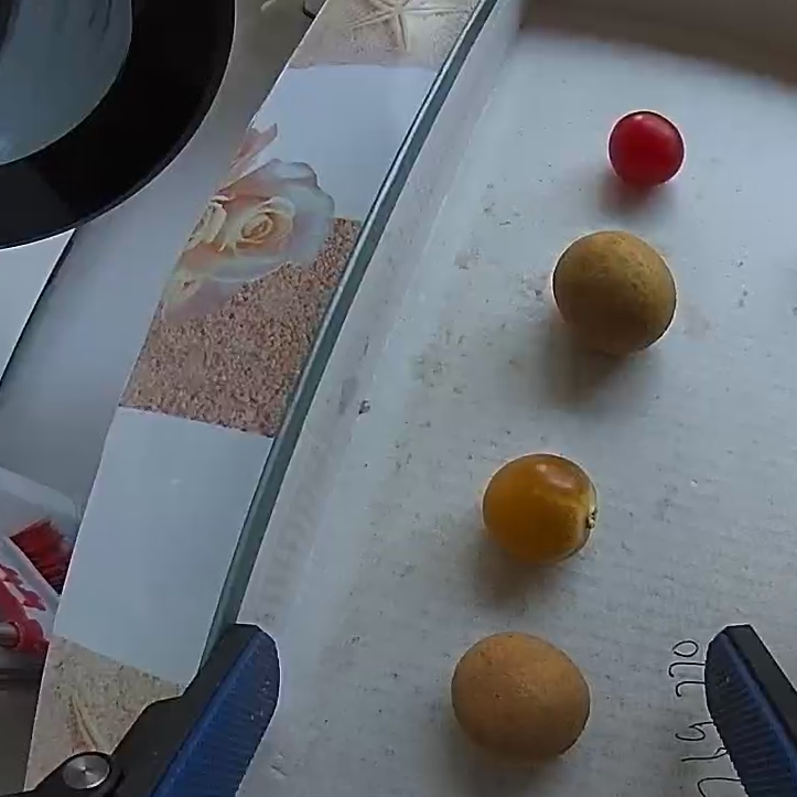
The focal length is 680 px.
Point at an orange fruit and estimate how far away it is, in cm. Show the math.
Pixel: (540, 507)
Endpoints: (481, 509), (595, 509)
Span in the image = 595 - 481 = 114 px
True span ~ 2.2 cm
Depth = focal length * true span / span in the image = 680 * 2.2 / 114 = 13.1 cm
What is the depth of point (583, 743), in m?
0.129
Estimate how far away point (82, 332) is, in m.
0.781
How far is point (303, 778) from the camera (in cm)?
12.9
